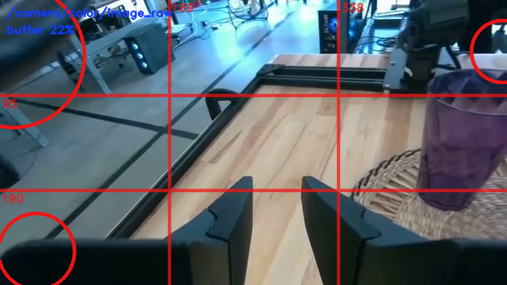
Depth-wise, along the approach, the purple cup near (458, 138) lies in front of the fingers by 15.2 cm.
